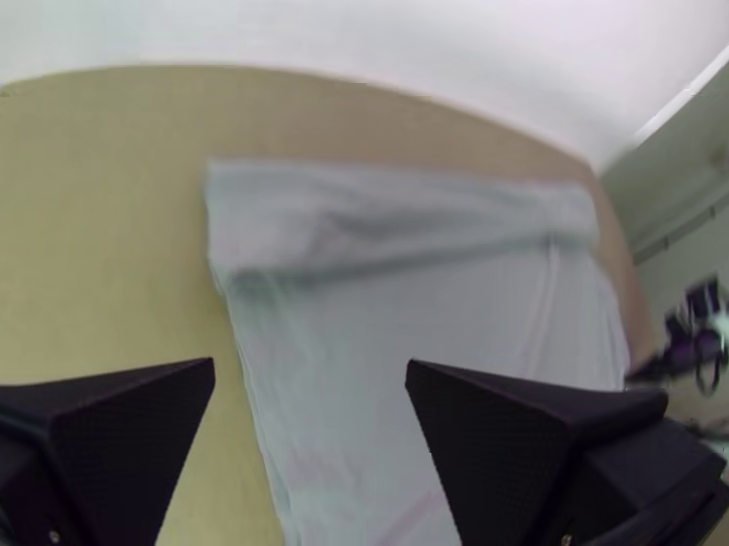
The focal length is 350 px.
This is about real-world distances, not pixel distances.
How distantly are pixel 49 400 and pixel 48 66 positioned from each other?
490mm

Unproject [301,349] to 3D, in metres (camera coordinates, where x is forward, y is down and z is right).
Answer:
(0.266, 0.060, -0.049)

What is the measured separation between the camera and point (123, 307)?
215mm

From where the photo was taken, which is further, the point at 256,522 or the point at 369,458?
the point at 369,458

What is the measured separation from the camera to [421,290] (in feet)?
1.109

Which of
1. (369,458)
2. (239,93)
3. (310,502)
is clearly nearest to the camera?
(310,502)

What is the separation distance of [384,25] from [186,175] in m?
0.337

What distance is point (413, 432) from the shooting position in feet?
0.919

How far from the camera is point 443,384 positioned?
89 mm

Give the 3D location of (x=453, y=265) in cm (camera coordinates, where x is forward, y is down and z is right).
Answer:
(36.9, -0.8, 9.6)

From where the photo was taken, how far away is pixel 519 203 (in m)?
0.491

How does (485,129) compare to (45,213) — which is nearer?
(45,213)

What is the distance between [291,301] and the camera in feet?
0.912

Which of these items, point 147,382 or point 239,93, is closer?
point 147,382

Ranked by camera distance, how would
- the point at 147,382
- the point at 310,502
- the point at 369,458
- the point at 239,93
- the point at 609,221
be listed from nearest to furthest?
1. the point at 147,382
2. the point at 310,502
3. the point at 369,458
4. the point at 239,93
5. the point at 609,221

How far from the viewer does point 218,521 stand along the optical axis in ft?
0.611

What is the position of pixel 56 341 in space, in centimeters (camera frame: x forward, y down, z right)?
(18.0, 5.2, -22.5)

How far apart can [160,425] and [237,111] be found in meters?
0.352

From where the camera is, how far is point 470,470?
72 millimetres

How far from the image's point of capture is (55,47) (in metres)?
0.227

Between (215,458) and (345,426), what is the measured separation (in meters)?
0.104

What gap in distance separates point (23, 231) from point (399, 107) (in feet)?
1.559

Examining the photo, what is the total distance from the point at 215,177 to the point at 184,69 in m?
0.181
